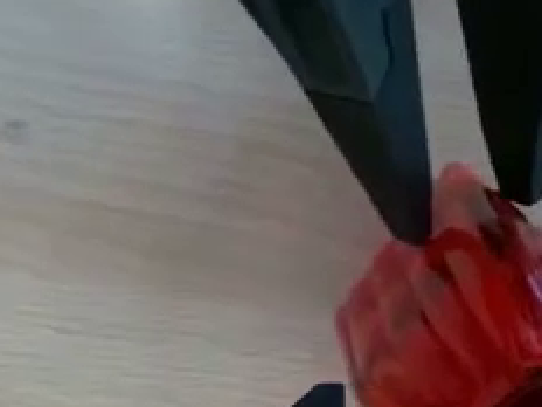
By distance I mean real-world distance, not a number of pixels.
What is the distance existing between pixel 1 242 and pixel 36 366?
35 mm

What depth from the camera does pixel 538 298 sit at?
0.131 m

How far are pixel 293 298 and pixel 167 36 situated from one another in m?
0.083

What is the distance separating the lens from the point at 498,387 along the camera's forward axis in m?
0.118

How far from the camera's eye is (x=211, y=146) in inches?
8.63

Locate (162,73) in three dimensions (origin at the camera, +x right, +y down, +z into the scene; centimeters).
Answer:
(-2.9, -3.6, 22.5)

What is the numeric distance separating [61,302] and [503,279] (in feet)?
0.408

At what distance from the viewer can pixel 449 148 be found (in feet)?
0.711

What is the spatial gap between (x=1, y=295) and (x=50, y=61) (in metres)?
0.066

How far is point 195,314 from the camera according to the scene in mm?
209

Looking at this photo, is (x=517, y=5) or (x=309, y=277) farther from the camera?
(x=309, y=277)

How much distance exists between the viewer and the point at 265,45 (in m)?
0.225

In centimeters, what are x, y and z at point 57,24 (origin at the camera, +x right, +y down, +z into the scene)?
(-5.9, -4.9, 22.9)

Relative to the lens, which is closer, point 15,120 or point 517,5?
point 517,5

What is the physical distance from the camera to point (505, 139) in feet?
0.567

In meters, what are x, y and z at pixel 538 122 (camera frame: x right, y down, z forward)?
(0.058, -0.017, 0.162)

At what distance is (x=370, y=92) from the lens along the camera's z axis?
0.139 metres

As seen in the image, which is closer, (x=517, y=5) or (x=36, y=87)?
(x=517, y=5)

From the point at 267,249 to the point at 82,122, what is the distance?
0.204 ft

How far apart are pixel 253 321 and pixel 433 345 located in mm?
79

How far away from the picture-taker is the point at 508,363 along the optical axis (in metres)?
0.121
